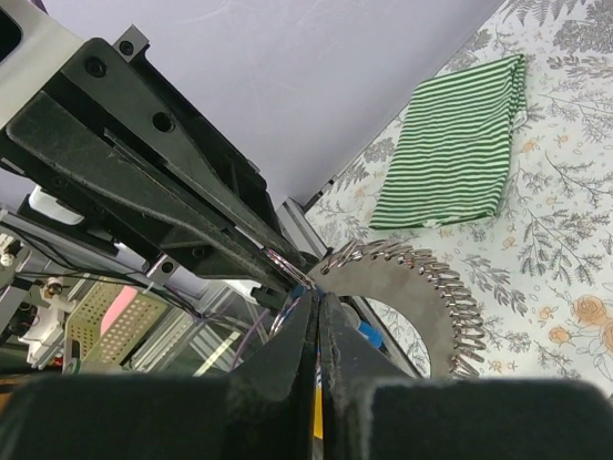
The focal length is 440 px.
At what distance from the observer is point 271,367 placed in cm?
8.3

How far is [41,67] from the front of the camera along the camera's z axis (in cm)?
18.2

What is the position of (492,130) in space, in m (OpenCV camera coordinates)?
(0.255, -0.137, 0.589)

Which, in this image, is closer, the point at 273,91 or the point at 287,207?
the point at 273,91

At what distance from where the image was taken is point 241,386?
3.4cm

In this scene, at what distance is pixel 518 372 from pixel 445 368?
0.316 m

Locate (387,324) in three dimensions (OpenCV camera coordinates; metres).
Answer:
(0.107, 0.125, 0.569)

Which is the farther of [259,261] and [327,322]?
[259,261]

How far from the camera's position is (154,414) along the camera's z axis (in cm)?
3.3

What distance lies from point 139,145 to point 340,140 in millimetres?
686

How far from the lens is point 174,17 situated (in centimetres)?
63.5

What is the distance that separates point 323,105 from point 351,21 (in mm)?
144

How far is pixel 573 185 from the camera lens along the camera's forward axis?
19.25 inches

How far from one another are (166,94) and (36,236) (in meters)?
0.628

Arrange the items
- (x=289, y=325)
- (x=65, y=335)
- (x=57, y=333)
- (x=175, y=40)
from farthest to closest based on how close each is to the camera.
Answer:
(x=57, y=333) → (x=65, y=335) → (x=175, y=40) → (x=289, y=325)

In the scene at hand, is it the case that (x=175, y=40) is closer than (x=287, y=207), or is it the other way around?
(x=175, y=40)

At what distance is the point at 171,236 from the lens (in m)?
0.200

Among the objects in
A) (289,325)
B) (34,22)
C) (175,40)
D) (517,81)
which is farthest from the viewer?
(175,40)

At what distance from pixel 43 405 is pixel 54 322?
1446 mm

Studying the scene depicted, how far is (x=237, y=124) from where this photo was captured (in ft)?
2.457

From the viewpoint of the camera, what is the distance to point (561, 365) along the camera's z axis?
0.409m

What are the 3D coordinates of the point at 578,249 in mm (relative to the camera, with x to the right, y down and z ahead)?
(292, 21, 452)
